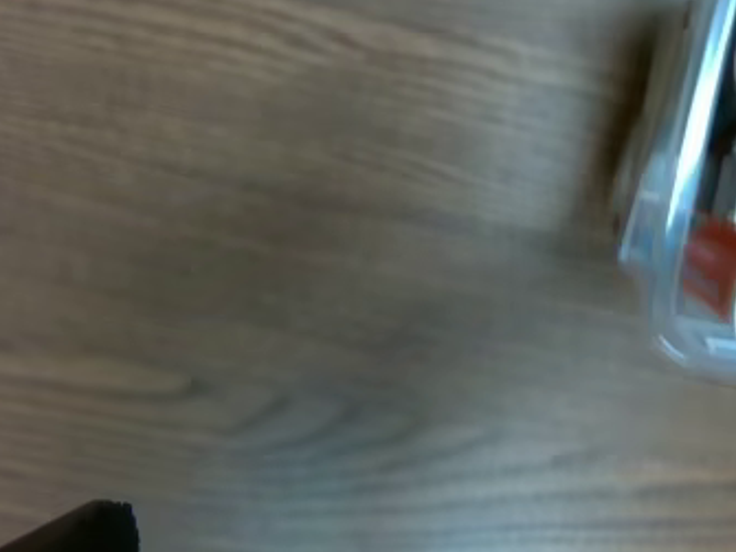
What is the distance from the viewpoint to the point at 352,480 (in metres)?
0.323

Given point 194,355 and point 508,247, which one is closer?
point 508,247

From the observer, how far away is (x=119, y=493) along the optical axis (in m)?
0.338

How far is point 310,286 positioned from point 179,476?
0.106m

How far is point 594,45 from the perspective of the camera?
10.95 inches

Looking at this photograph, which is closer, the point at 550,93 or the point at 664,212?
the point at 664,212

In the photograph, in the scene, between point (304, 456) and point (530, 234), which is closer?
point (530, 234)

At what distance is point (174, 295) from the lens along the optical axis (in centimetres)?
31.8

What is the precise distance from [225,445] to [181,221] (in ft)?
0.328

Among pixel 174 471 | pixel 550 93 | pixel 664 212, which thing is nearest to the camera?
pixel 664 212

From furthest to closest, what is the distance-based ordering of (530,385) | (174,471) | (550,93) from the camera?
(174,471), (530,385), (550,93)

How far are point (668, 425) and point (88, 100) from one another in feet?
0.920

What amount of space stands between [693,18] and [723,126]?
0.283 feet

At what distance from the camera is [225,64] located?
0.978 ft

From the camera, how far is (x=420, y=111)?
291 millimetres

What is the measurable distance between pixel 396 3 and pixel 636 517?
0.809 feet

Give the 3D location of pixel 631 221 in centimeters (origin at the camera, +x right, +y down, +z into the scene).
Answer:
(9.3, -1.9, 24.1)

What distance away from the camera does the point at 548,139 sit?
0.287m

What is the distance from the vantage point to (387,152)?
29.6 centimetres

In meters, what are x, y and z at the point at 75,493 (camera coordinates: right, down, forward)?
(-0.129, 0.098, 0.340)

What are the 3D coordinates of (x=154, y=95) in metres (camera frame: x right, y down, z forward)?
(-0.084, -0.072, 0.304)

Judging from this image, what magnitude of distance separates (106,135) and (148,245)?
0.154ft

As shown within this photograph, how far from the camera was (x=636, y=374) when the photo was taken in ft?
0.984
